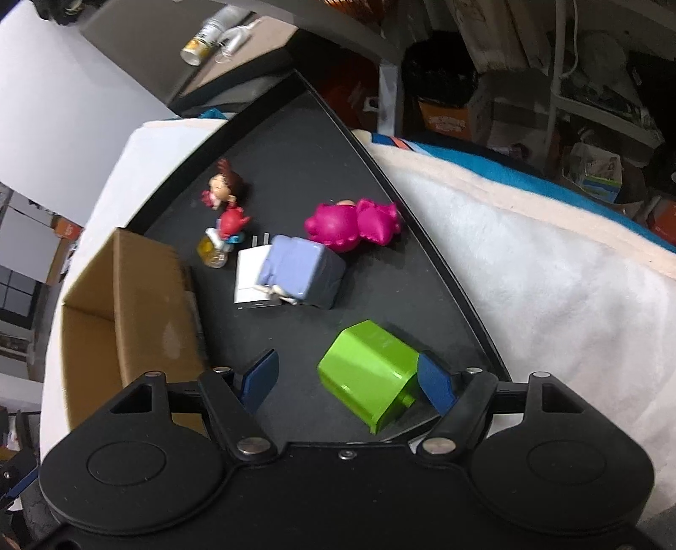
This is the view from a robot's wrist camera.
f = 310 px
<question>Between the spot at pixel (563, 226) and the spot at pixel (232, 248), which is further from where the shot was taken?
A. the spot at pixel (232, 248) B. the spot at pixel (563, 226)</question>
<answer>A</answer>
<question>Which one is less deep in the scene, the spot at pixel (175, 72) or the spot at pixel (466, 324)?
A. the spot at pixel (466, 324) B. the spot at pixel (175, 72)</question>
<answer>A</answer>
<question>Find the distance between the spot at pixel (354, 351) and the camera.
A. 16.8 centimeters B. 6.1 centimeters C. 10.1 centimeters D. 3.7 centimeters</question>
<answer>A</answer>
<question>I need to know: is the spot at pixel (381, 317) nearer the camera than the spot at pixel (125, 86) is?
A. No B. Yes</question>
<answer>B</answer>
